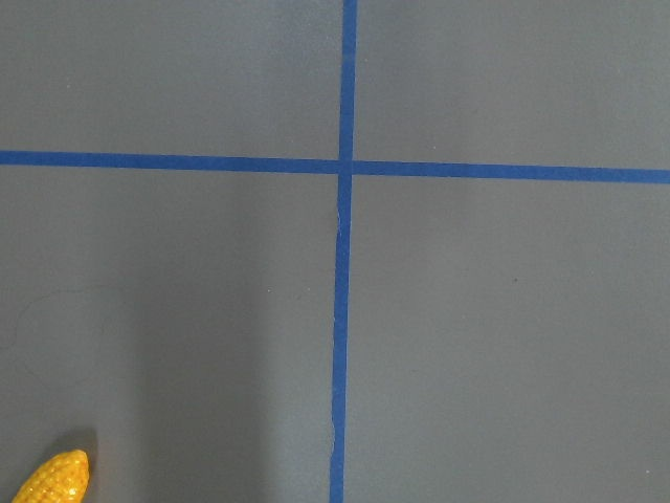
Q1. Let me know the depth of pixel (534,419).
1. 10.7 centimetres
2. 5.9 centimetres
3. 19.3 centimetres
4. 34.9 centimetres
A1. 4.

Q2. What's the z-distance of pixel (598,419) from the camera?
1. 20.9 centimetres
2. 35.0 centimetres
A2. 2.

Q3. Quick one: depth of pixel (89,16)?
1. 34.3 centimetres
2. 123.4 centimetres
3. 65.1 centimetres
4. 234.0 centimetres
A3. 1.

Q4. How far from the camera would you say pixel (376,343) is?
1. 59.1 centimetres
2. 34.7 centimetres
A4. 2.

